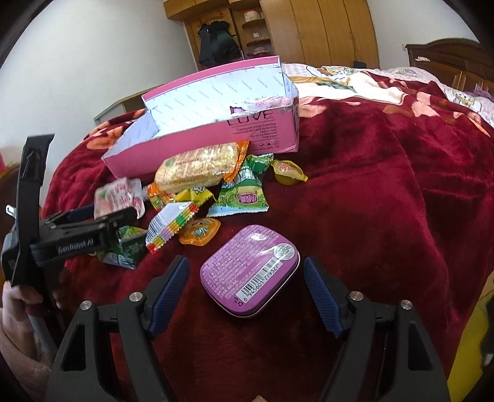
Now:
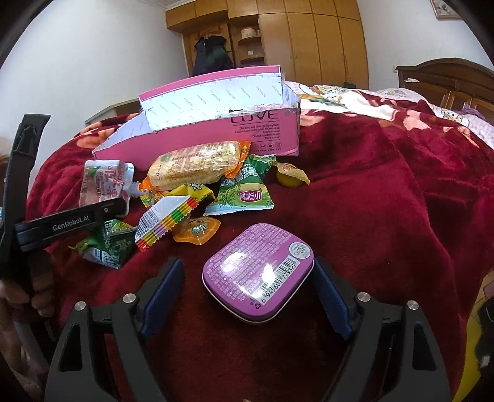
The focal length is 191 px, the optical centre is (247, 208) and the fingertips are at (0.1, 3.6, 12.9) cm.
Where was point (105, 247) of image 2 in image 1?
[120, 251]
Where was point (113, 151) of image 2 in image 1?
[122, 157]
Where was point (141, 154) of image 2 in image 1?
[147, 158]
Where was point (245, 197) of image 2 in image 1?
[242, 200]
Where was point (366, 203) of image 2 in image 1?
[360, 204]
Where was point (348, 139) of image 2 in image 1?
[349, 132]
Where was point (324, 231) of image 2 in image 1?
[316, 230]
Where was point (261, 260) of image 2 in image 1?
[247, 262]
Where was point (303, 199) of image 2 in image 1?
[298, 199]
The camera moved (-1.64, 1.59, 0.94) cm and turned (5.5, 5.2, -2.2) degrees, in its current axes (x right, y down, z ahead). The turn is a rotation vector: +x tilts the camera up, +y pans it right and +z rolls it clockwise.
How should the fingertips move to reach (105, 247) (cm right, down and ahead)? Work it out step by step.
Match in image 1: (120, 251)
Lens distortion: significant, but it mostly cancels in the depth
Corrected for the turn = (120, 251) rotated by (-5.5, -5.2, 2.2) degrees = (87, 269)
Shift in y = 269 - 247 = 22 px
Pixels from centre = 269 - 208 = 61 px
Depth = (focal length * move down - pixels from centre * move ahead) / shift = (191 * 1.59 - 61 * 0.94) / 22 = (303.69 - 57.34) / 22 = 246.35 / 22 = 11.2 cm
Right of the camera: about -10.7 cm
Down from the camera: about 3.0 cm
Offset = (right, down, depth) - fingertips = (-10.7, 3.0, 11.2) - (0.1, 3.6, 12.9) = (-10.8, -0.6, -1.7) cm
Is that point where the fingertips would close? no
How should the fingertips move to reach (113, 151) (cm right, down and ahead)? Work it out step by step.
Match in image 1: (122, 157)
Lens distortion: significant, but it mostly cancels in the depth
Corrected for the turn = (122, 157) rotated by (-5.5, -5.2, 2.2) degrees = (101, 168)
Shift in y = 168 - 151 = 17 px
Pixels from centre = 168 - 208 = -40 px
Depth = (focal length * move down - pixels from centre * move ahead) / shift = (191 * 1.59 - (-40) * 0.94) / 17 = (303.69 - (-37.6)) / 17 = 341.29 / 17 = 20.1 cm
Right of the camera: about -18.0 cm
Down from the camera: about -7.5 cm
Offset = (right, down, depth) - fingertips = (-18.0, -7.5, 20.1) - (0.1, 3.6, 12.9) = (-18.1, -11.1, 7.2) cm
Is that point where the fingertips would close? no
